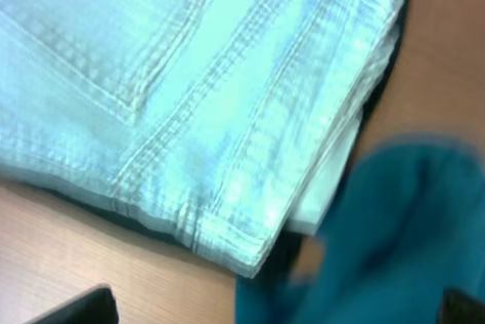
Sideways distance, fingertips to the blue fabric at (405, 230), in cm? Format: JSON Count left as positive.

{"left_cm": -10.1}

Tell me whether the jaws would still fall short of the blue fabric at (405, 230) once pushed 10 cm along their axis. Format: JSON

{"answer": true}

